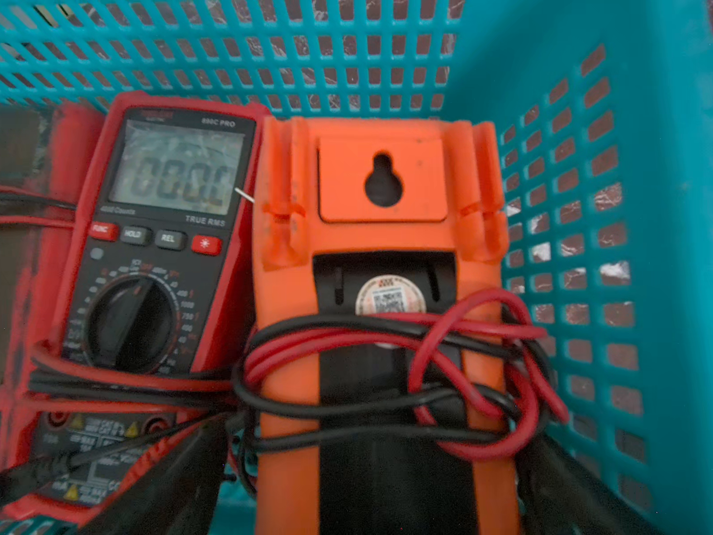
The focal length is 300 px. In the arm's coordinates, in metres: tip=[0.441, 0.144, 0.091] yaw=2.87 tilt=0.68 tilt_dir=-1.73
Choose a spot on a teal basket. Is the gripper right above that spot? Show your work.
Teal basket: pixel (599, 82)
Spot straight below the gripper: (366, 435)
Gap right in the picture ~ 0.075 m
Gap up in the picture ~ 0.103 m
Picture right, in the arm's axes = (cos(yaw), sin(yaw)) = (cos(2.87), sin(2.87)) = (-0.963, 0.268)
Picture up, in the arm's axes = (-sin(yaw), cos(yaw)) = (-0.268, -0.963)
Move = gap right * picture right + gap up * picture up = 0.075 * (-0.963, 0.268) + 0.103 * (-0.268, -0.963) = (-0.100, -0.079) m
Target = tip + move = (0.441, 0.144) + (-0.100, -0.079) = (0.341, 0.065) m
Distance to move = sqrt((-0.100)**2 + (-0.079)**2) = 0.127 m
Lined up (within 0.02 m)? 0.127 >= 0.02, so no
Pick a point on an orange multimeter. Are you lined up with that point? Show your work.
Orange multimeter: pixel (382, 229)
Spot straight below the gripper: (366, 435)
Gap right in the picture ~ 0.006 m
Gap up in the picture ~ 0.057 m
Picture right, in the arm's axes = (cos(yaw), sin(yaw)) = (cos(2.87), sin(2.87)) = (-0.963, 0.268)
Picture up, in the arm's axes = (-sin(yaw), cos(yaw)) = (-0.268, -0.963)
Move = gap right * picture right + gap up * picture up = 0.006 * (-0.963, 0.268) + 0.057 * (-0.268, -0.963) = (-0.021, -0.053) m
Target = tip + move = (0.441, 0.144) + (-0.021, -0.053) = (0.420, 0.091) m
Distance to move = sqrt((-0.021)**2 + (-0.053)**2) = 0.057 m
Lined up (within 0.02 m)? 0.057 >= 0.02, so no
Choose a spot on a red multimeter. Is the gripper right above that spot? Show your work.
Red multimeter: pixel (153, 310)
Spot straight below the gripper: (366, 435)
Gap right in the picture ~ -0.090 m
Gap up in the picture ~ 0.036 m
Picture right, in the arm's axes = (cos(yaw), sin(yaw)) = (cos(2.87), sin(2.87)) = (-0.963, 0.268)
Picture up, in the arm's axes = (-sin(yaw), cos(yaw)) = (-0.268, -0.963)
Move = gap right * picture right + gap up * picture up = -0.090 * (-0.963, 0.268) + 0.036 * (-0.268, -0.963) = (0.077, -0.059) m
Target = tip + move = (0.441, 0.144) + (0.077, -0.059) = (0.518, 0.085) m
Distance to move = sqrt(0.077**2 + (-0.059)**2) = 0.097 m
Lined up (within 0.02 m)? 0.097 >= 0.02, so no
